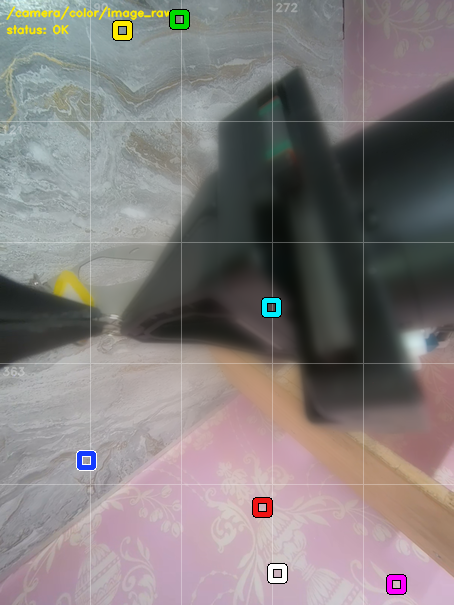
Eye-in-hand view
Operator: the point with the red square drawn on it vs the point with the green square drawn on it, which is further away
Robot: the point with the red square drawn on it
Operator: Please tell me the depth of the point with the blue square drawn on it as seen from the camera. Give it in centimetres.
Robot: 46.7cm
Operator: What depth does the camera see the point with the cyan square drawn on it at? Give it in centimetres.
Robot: 6.5cm
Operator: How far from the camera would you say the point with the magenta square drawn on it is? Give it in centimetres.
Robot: 34.4cm
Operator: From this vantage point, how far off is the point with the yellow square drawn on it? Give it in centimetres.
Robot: 31.7cm
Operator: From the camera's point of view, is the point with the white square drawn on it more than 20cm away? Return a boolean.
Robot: true
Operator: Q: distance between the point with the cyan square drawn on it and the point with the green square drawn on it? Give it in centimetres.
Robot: 45.2cm
